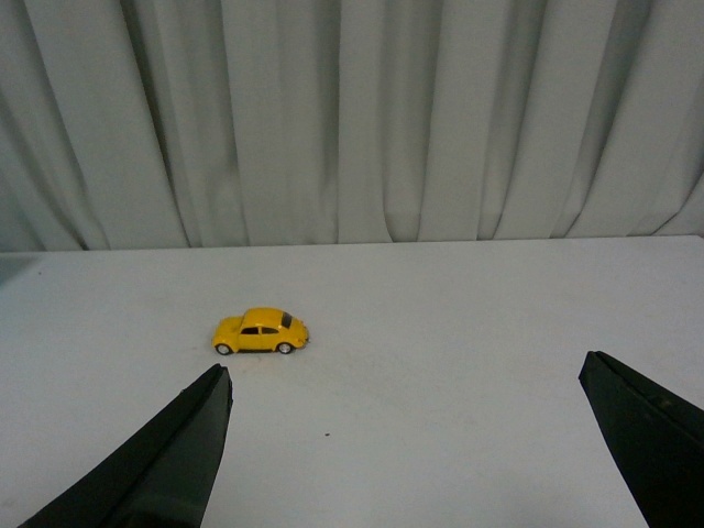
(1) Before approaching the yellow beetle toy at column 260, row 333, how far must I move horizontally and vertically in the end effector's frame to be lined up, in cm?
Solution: left: 10.6 centimetres; down: 22.0 centimetres
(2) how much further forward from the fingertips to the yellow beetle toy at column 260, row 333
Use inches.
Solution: roughly 11.4 inches
